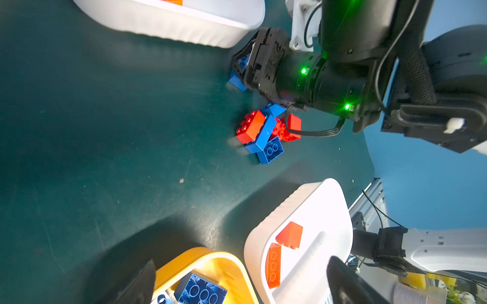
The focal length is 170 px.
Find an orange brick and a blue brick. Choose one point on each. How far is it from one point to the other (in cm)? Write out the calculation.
Orange brick: at (288, 238), depth ≈ 30.5 cm
Blue brick: at (254, 147), depth ≈ 28.5 cm
Difference across the image ≈ 16.1 cm
Depth difference = 30.5 - 28.5 = 2.0 cm
Distance = sqrt(difference across the image^2 + depth difference^2) = sqrt(16.1^2 + 2.0^2) = 16.2 cm
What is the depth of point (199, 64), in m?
0.258
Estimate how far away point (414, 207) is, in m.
0.581
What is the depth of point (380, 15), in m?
0.111
